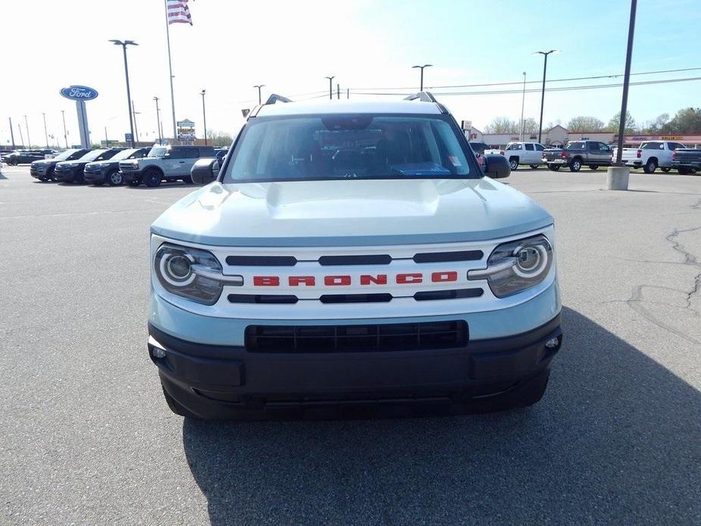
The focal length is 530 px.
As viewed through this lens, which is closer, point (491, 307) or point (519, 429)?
point (491, 307)

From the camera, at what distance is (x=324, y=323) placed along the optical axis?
2168 mm

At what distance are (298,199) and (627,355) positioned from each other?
2.84 meters

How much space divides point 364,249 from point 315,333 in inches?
15.8

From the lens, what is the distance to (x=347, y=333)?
2193 mm

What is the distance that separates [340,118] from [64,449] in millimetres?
2723

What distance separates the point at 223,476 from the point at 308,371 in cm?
85

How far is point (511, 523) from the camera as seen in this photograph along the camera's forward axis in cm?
221

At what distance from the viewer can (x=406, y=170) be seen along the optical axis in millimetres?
3531

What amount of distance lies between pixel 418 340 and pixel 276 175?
1708mm

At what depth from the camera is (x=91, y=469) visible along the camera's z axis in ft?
8.62

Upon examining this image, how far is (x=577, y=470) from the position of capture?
2564 mm

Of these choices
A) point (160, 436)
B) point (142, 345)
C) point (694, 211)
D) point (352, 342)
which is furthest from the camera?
point (694, 211)

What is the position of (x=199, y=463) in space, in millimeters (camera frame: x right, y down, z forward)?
(-763, 1014, 2662)

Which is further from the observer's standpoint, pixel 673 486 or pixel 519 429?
pixel 519 429

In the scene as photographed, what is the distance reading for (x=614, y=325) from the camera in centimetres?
457

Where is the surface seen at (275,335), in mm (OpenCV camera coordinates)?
(-312, 301, 2186)

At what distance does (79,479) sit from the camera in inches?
100

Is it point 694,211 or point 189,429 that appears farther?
point 694,211

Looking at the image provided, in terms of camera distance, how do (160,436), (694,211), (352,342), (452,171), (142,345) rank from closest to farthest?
(352,342) < (160,436) < (452,171) < (142,345) < (694,211)

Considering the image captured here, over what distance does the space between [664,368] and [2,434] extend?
4.23 metres

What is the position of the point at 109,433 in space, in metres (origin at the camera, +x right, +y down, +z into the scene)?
(-1.36, 0.96, 2.96)

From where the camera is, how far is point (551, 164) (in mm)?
32750
